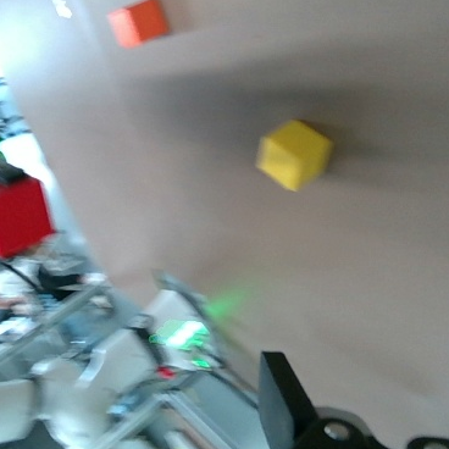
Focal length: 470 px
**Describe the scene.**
A tilted, blurry view shows a plain greyish-brown surface with a yellow block and an orange block on it. On the left, beyond the surface, there is a red object, and at the lower left are metal framing and white equipment with a green glow. Part of a black gripper shows at the bottom edge.

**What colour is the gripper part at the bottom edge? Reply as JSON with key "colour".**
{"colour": "black"}

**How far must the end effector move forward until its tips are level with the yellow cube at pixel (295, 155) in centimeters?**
The yellow cube at pixel (295, 155): 33.9 cm.

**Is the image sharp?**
No, it's blurry.

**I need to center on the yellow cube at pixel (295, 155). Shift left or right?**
Right, judging by the image.

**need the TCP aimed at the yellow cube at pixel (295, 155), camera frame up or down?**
Direction: up.

